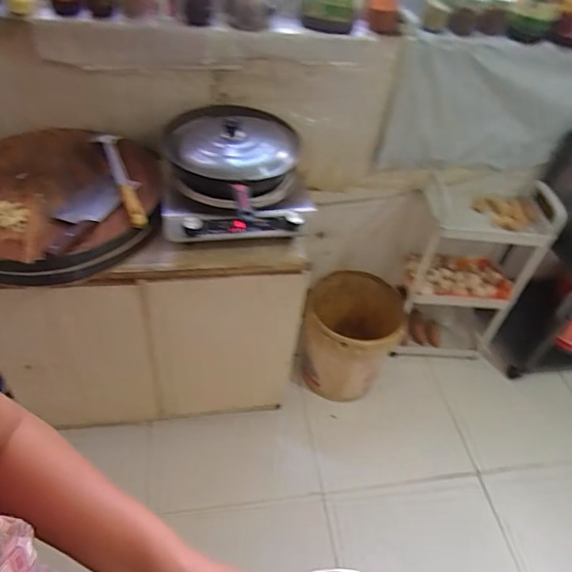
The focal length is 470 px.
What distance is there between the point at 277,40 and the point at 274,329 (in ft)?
2.10

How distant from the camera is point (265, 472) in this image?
1355mm

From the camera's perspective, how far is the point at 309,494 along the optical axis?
1.32 m

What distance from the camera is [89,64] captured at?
103.6 centimetres

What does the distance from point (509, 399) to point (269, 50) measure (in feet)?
4.27

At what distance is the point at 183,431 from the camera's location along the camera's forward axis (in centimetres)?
138.6

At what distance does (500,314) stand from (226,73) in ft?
3.48

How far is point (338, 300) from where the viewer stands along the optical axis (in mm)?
1548

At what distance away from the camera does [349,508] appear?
1309mm

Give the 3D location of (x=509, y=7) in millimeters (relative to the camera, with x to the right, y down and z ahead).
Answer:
(510, -635, 1078)

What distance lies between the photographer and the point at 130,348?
1087 millimetres

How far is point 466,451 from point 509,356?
0.35 m

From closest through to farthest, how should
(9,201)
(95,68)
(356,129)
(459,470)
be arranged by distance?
(9,201) < (95,68) < (356,129) < (459,470)

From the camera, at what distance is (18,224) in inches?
35.53

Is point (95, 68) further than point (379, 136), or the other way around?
point (379, 136)

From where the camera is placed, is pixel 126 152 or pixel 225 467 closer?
pixel 126 152

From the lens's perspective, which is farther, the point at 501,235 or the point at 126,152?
the point at 501,235

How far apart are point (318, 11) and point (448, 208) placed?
25.27 inches

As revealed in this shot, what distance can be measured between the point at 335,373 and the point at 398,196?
1.886 ft

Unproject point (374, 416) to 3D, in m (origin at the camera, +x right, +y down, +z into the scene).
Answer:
(0.280, 0.413, 1.497)

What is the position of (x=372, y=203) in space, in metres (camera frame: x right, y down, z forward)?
(0.260, -0.248, 1.414)

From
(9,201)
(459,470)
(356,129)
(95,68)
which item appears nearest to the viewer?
(9,201)

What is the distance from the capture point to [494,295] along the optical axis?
148.2 centimetres
